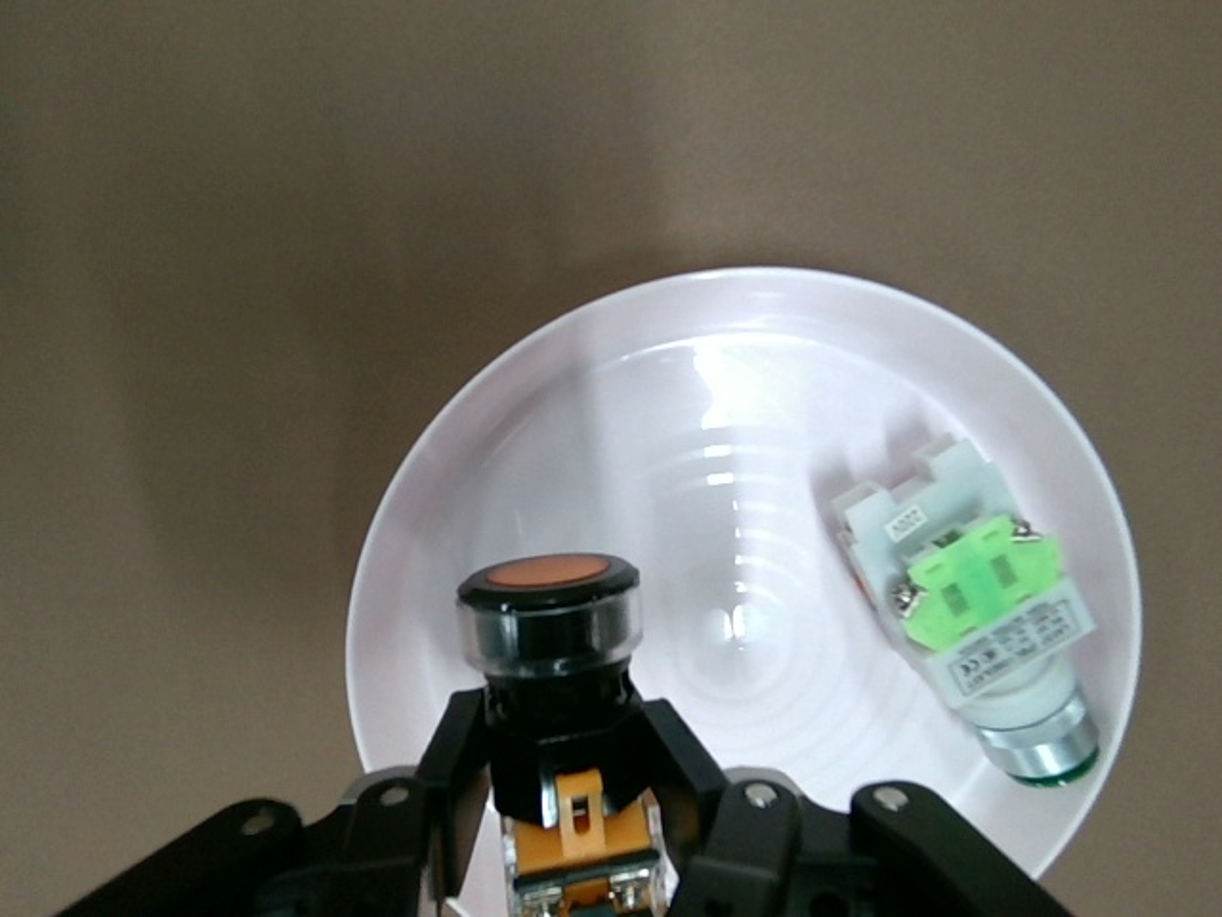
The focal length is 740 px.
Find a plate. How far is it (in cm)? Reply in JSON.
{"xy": [680, 428], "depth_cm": 17.5}
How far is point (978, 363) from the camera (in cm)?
16.2
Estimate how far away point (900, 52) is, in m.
0.163
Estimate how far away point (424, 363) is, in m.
0.173
